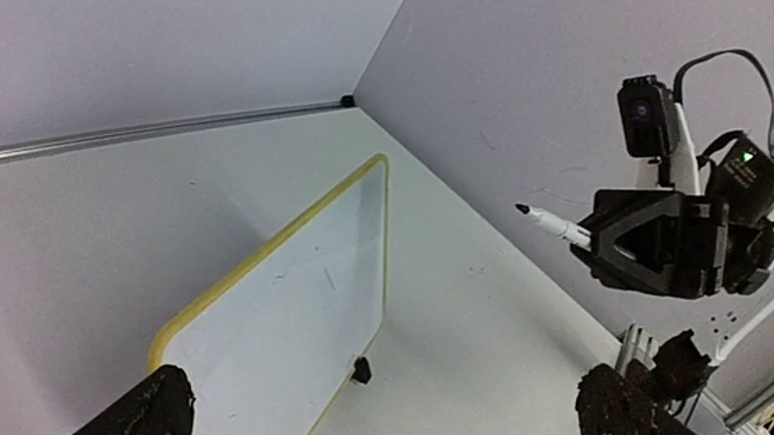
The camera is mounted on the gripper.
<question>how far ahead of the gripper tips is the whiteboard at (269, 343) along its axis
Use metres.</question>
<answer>approximately 0.148 metres</answer>
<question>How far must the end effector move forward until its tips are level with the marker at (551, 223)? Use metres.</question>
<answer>approximately 0.127 metres</answer>
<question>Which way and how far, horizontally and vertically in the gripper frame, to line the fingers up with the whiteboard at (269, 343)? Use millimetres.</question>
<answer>81 millimetres to the left and 154 millimetres down</answer>
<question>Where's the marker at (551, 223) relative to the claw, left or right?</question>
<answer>right</answer>
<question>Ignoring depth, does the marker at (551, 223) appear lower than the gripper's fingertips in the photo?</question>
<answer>no</answer>
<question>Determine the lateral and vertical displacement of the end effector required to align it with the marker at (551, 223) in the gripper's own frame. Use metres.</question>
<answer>0.080 metres to the right and 0.042 metres down</answer>
